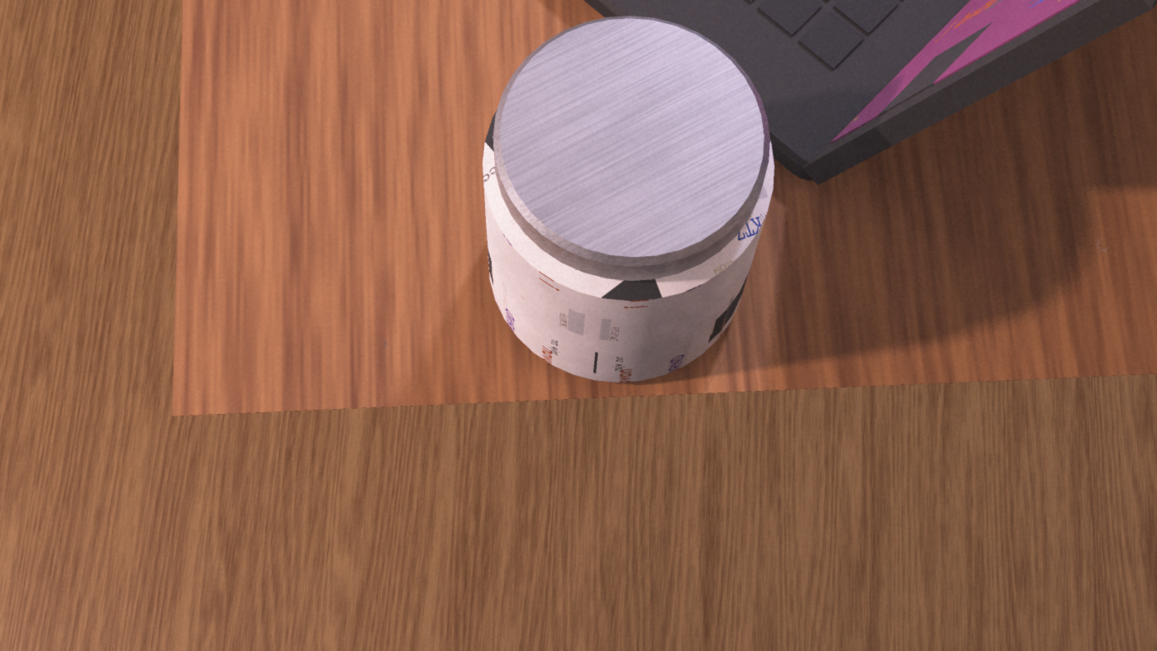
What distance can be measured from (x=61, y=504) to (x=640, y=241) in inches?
42.61

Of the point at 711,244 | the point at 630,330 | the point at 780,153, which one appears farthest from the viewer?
the point at 780,153

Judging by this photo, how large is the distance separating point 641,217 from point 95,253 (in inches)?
44.67

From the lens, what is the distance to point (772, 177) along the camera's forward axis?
1.756 ft

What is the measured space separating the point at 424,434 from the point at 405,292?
91.0 centimetres

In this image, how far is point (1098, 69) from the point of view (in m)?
0.642

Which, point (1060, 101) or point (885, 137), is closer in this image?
point (885, 137)

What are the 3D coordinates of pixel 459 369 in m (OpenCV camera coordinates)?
(-0.039, 0.015, 0.598)

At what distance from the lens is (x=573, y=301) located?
1.740 ft

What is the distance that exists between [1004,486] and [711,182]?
1.056m

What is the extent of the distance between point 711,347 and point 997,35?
149mm

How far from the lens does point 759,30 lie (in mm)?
631

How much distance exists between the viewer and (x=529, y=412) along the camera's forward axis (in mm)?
1517

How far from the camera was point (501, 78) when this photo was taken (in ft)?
2.084

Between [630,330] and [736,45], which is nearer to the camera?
[630,330]

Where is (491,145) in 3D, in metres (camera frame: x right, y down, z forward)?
(-0.026, -0.053, 0.535)

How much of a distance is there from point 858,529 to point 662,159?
1019mm

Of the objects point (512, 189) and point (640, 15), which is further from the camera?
point (640, 15)

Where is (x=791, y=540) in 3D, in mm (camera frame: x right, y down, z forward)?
(175, 177, 1485)

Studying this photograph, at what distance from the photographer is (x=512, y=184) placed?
511mm

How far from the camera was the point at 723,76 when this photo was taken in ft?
1.720

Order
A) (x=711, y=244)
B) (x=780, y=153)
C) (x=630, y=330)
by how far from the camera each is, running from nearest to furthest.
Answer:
1. (x=711, y=244)
2. (x=630, y=330)
3. (x=780, y=153)

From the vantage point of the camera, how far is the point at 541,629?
145.4cm
